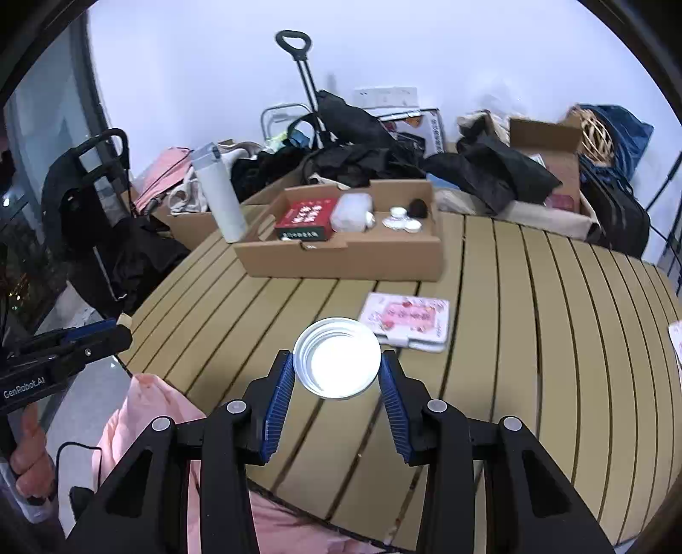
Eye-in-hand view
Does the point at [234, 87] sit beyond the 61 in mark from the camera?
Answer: no
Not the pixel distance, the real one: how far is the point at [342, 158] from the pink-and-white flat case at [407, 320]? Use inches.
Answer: 21.1
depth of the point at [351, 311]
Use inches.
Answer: 13.4
